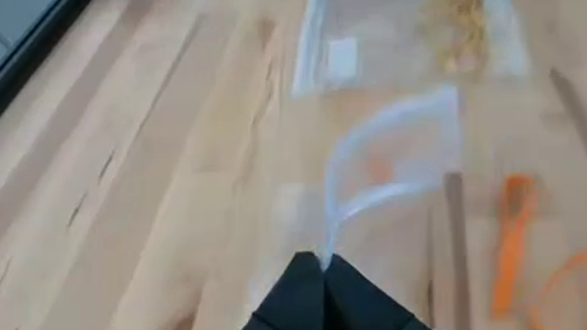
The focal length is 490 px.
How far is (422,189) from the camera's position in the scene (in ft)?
0.897

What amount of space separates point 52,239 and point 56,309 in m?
0.053

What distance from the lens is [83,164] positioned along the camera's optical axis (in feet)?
1.124

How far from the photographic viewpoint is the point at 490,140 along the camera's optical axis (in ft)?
0.950

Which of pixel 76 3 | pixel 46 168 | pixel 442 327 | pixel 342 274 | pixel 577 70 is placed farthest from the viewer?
pixel 76 3

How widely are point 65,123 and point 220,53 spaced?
135 mm

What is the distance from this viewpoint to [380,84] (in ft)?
1.120

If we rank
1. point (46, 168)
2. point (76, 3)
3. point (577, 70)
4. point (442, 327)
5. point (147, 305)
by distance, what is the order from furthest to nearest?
point (76, 3) > point (46, 168) > point (577, 70) > point (147, 305) > point (442, 327)

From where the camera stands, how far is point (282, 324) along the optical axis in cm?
6.9

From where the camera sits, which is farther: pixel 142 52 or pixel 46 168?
pixel 142 52

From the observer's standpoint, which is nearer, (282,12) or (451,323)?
(451,323)

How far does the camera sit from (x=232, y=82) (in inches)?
14.81

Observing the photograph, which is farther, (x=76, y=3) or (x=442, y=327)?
(x=76, y=3)

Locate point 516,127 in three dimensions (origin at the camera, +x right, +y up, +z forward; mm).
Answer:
(130, 21, 293)

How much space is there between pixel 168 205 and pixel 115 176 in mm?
54

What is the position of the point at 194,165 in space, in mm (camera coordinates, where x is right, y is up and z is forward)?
(-65, -1, 320)

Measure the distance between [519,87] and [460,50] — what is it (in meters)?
0.052

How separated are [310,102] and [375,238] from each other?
0.123 meters

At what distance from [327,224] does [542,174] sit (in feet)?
0.388

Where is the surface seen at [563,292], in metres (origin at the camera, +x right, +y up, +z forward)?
(0.121, -0.057, 0.219)

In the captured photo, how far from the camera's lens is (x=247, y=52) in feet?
1.312

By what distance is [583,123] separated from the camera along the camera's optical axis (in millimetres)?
287

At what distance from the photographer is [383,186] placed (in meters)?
0.280
